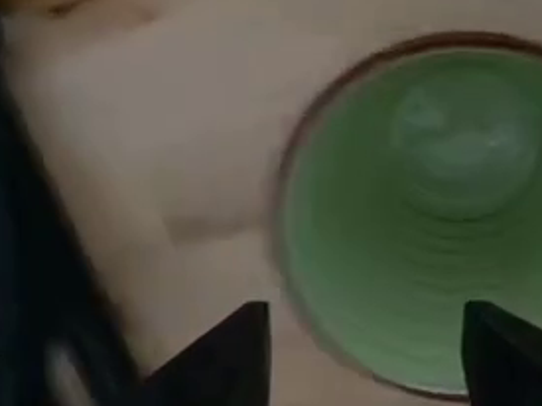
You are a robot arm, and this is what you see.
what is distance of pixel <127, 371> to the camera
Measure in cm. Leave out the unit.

30.6

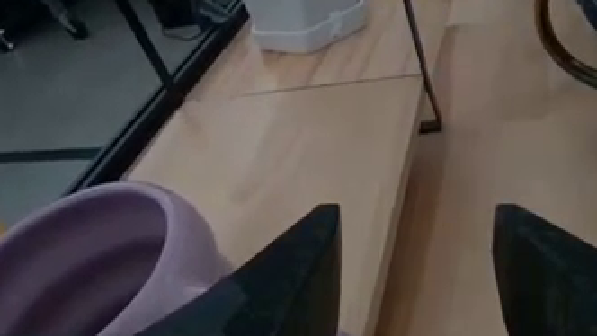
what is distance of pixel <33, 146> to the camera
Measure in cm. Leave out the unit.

245.3

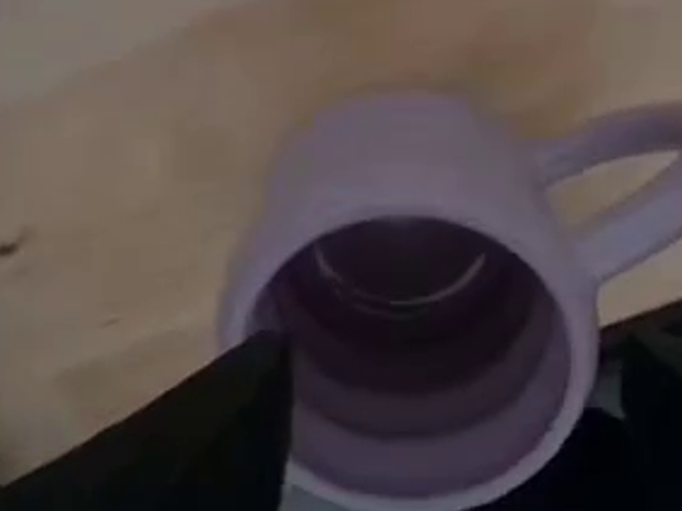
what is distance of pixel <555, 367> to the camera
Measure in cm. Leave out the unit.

17.7

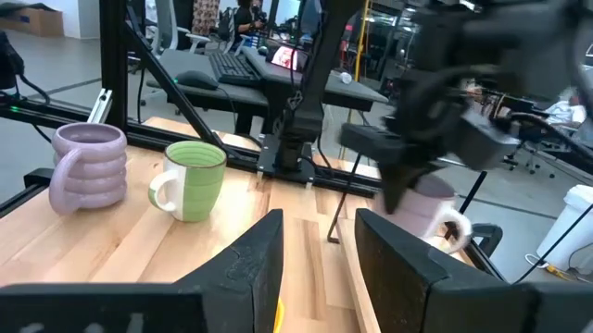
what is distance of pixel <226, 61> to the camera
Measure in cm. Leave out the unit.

118.5

